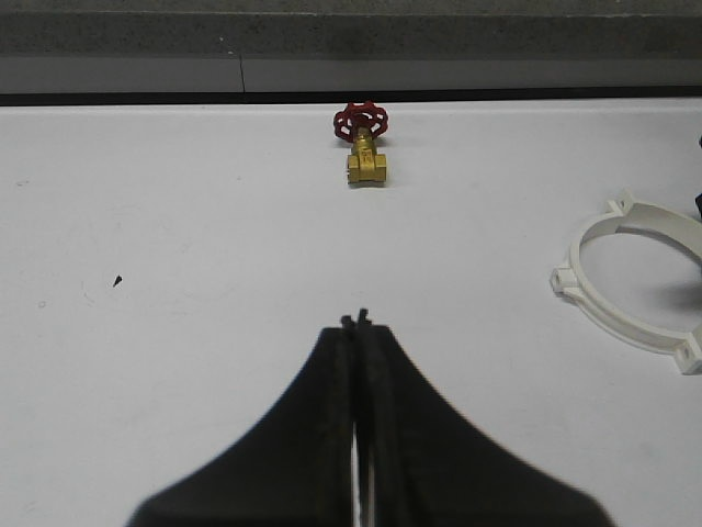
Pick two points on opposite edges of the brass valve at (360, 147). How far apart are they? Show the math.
True size ~ 7.5 cm
Opposite edges: (360, 103), (360, 182)
Size in the image = 182 - 103 = 79 px
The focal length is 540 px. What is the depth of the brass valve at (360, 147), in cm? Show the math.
Distance = focal length * true size / size in the image = 540 * 7.5 / 79 = 51.3 cm
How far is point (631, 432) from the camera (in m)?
0.336
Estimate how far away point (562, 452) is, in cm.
32.5
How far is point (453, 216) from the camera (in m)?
0.462
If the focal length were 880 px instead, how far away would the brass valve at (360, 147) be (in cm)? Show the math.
Distance = focal length * true size / size in the image = 880 * 7.5 / 79 = 83.5 cm
